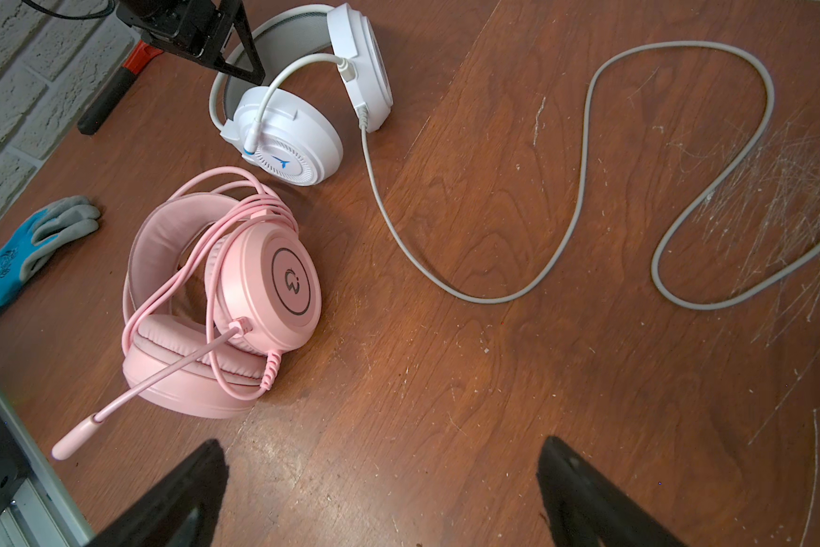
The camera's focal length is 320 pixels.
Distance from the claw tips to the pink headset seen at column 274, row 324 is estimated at 5.8 in.
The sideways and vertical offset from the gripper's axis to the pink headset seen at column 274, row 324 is 2.8 in to the left and 1.6 in down.
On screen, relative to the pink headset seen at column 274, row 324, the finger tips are lower.
